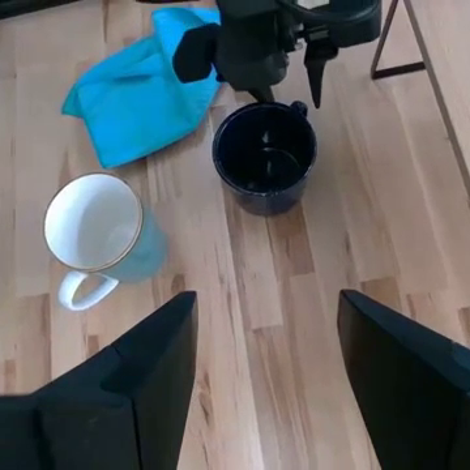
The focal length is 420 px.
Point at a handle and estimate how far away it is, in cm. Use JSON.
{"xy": [75, 304], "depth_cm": 40.7}
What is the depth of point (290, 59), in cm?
55.4
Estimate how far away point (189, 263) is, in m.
0.492
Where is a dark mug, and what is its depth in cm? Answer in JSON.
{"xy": [264, 142], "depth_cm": 47.4}
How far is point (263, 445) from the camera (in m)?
0.429
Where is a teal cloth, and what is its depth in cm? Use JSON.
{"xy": [141, 110], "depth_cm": 53.5}
